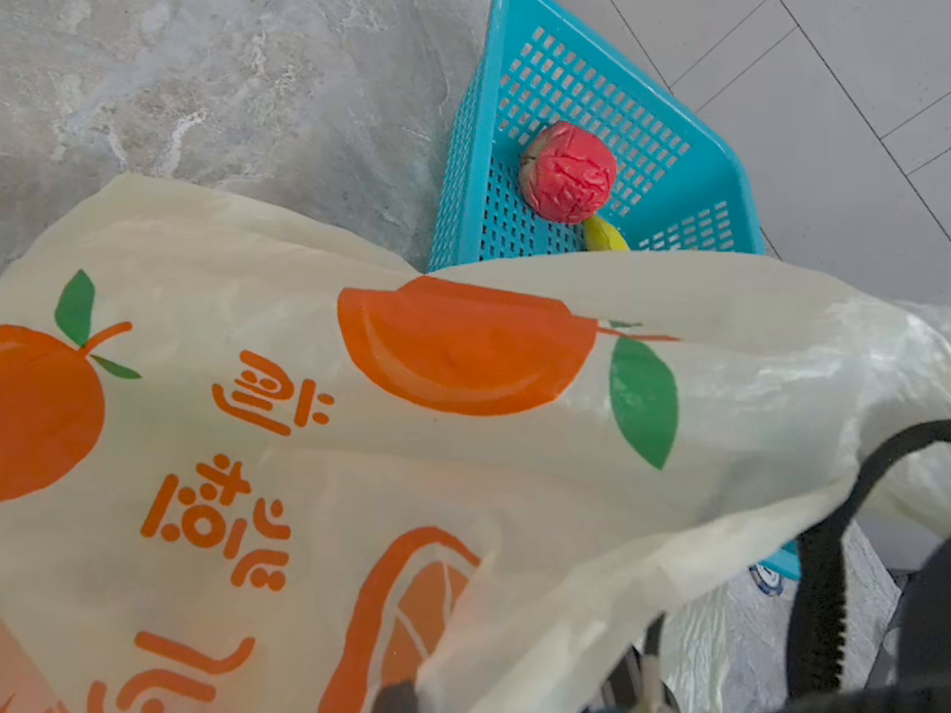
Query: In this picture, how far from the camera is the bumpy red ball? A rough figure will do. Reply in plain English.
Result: The bumpy red ball sits about 56cm away.
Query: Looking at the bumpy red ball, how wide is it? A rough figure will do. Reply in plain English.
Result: I'd say 8cm.
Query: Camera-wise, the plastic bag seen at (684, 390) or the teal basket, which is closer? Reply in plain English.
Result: The plastic bag is closest.
